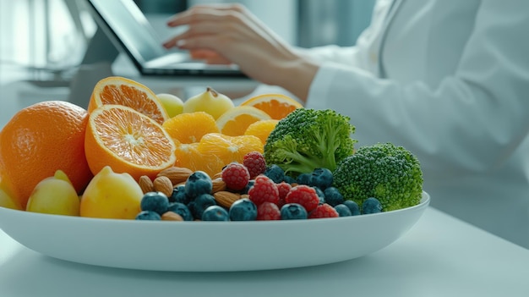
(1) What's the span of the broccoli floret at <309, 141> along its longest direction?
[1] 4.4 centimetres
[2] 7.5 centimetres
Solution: [2] 7.5 centimetres
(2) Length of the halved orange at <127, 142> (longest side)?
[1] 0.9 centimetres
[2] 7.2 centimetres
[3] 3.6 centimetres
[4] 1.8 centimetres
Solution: [2] 7.2 centimetres
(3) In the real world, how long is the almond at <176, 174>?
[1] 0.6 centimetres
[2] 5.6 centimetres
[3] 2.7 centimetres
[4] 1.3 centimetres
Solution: [3] 2.7 centimetres
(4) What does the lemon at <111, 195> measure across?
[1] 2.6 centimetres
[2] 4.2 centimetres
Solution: [2] 4.2 centimetres
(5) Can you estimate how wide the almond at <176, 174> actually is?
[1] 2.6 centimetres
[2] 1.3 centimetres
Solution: [2] 1.3 centimetres
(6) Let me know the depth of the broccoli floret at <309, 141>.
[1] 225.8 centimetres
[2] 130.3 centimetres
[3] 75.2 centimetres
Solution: [3] 75.2 centimetres
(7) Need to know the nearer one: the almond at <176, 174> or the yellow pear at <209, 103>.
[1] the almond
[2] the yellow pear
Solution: [1] the almond
